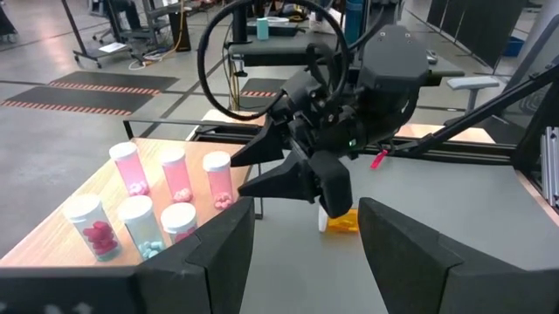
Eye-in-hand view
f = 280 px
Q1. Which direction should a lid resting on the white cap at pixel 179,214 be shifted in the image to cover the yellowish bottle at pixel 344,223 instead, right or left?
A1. right

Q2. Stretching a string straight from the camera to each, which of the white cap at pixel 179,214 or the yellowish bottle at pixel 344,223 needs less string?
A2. the white cap

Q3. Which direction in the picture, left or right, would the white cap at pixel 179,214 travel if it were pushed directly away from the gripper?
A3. left

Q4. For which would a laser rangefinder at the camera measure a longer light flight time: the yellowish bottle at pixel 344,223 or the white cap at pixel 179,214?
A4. the yellowish bottle

